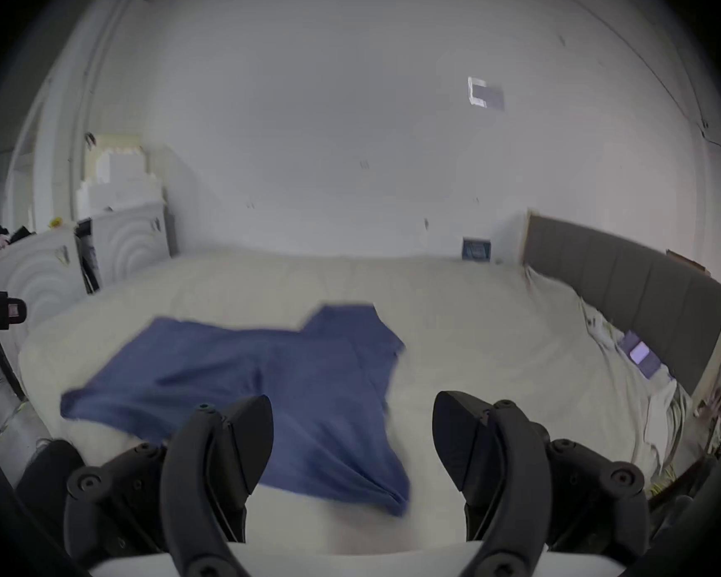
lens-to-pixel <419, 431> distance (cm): 29.5
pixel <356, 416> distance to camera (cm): 31.0
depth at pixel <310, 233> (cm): 125.1
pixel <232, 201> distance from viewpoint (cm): 120.0
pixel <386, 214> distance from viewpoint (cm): 120.2
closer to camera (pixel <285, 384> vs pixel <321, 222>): pixel <285, 384>
